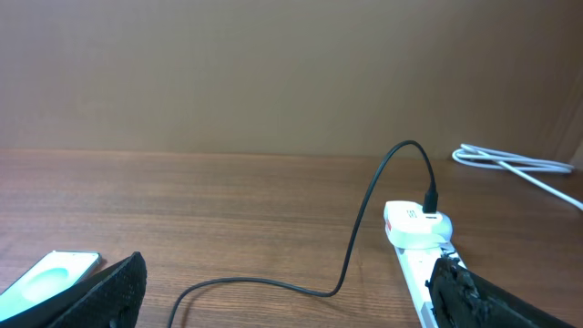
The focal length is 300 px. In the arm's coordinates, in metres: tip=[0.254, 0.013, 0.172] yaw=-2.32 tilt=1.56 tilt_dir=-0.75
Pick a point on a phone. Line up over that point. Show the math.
Phone: at (64, 267)
Where the gripper would land: below the image
Offset right in the image ≈ -0.255 m
Offset up in the image ≈ 0.177 m
Image right, in the arm's axes = (cos(yaw), sin(yaw)) = (cos(-2.32), sin(-2.32)) = (-0.681, -0.732)
Image up, in the arm's axes = (-sin(yaw), cos(yaw)) = (0.732, -0.681)
Move = offset right × image right + offset up × image up = -0.255 × (-0.681, -0.732) + 0.177 × (0.732, -0.681) = (0.303, 0.066) m
New position = tip + move = (0.254, 0.013) + (0.303, 0.066) = (0.557, 0.079) m
Distance to move = √(0.303² + 0.066²) = 0.310 m
Already lined up (within 0.02 m)? 0.310 ≥ 0.02, so no
